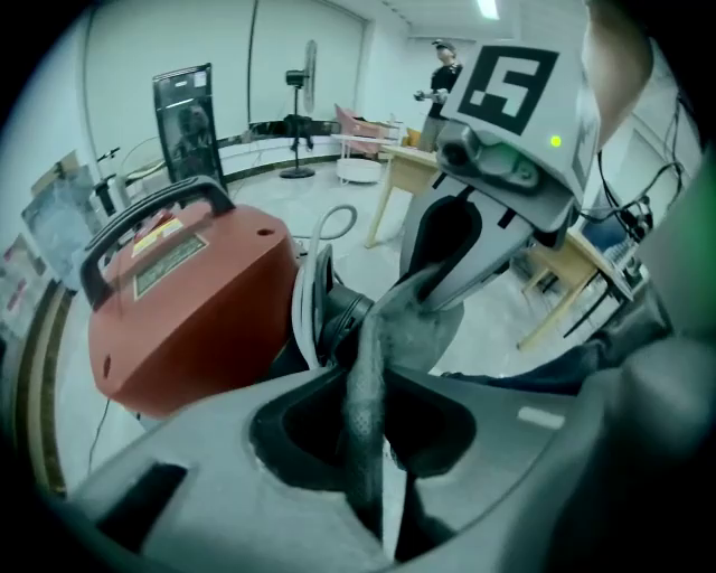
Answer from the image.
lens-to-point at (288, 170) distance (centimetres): 177.2
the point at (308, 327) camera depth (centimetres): 10.9
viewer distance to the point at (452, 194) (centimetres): 11.1
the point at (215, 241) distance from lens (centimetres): 9.6
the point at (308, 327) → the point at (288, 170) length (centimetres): 231.8
